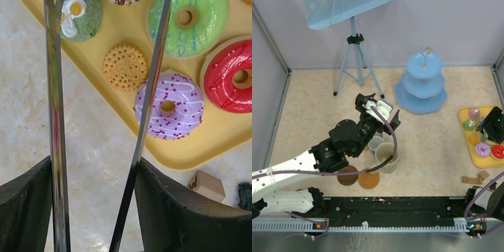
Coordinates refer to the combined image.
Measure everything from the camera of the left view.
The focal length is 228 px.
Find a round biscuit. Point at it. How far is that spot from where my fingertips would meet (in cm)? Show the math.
Where the fingertips would meet: pixel (94, 159), depth ≈ 14.9 cm
Round biscuit: pixel (125, 66), depth ≈ 23.5 cm
Ahead = object depth − fingertip depth = 23.5 − 14.9 = 8.6 cm
Right of the fingertips ≈ 3.0 cm
Down from the fingertips ≈ -8.4 cm
Distance = √(ahead² + right² + down²) = √(8.6² + 3.0² + (-8.4)²) = 12.4 cm
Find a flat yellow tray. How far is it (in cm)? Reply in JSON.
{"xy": [214, 136], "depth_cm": 24.7}
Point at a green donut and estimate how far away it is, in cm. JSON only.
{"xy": [188, 23], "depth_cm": 19.3}
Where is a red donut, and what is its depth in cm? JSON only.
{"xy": [245, 76], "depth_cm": 21.1}
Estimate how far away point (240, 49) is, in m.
0.184
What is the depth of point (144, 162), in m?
0.126
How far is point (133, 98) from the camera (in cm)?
25.5
